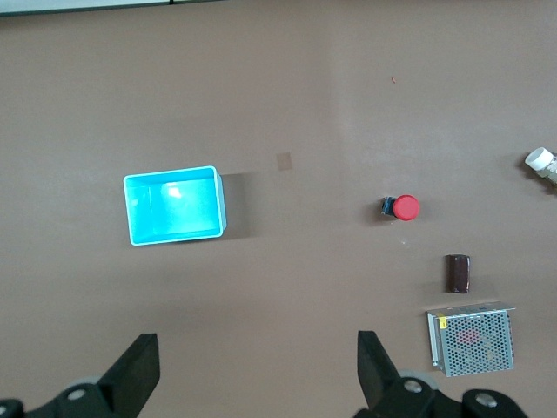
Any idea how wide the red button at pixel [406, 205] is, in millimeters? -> 37 millimeters, roughly.
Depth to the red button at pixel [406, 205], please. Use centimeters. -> 50.2 centimeters or so.
